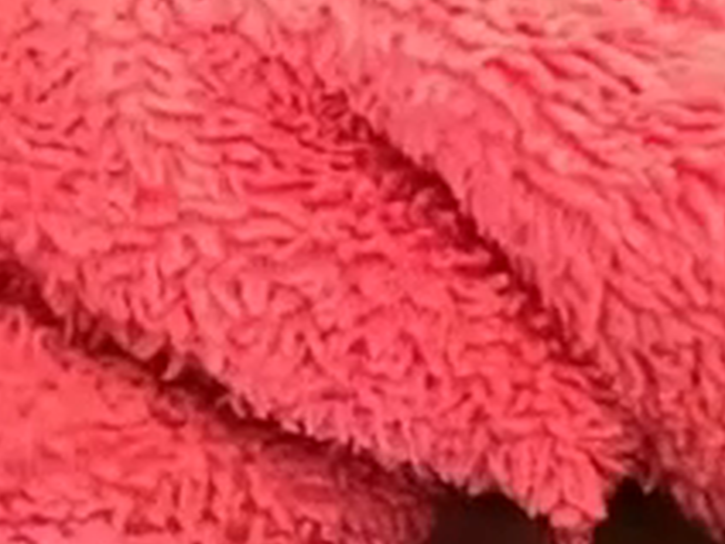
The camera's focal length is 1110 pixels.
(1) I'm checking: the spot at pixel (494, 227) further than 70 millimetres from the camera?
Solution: yep
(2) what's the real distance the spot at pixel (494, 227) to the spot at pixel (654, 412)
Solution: 20 millimetres
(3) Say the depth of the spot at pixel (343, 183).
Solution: 97 millimetres
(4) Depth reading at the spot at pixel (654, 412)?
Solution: 89 millimetres
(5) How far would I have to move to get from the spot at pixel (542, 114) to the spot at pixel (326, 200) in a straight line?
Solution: 20 millimetres
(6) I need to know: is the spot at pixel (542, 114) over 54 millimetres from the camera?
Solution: yep
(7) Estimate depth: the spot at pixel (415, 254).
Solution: 95 millimetres
